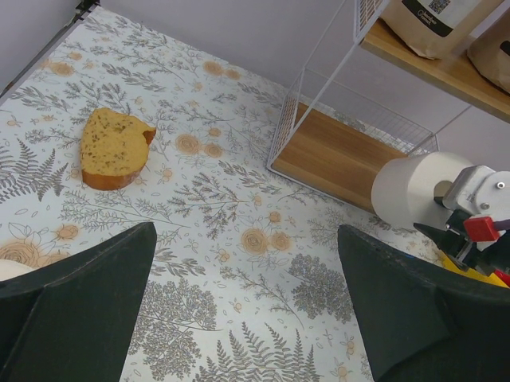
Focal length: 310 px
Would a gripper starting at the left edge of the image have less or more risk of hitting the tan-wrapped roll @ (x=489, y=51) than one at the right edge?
less
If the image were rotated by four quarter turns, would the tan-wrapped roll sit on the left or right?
right
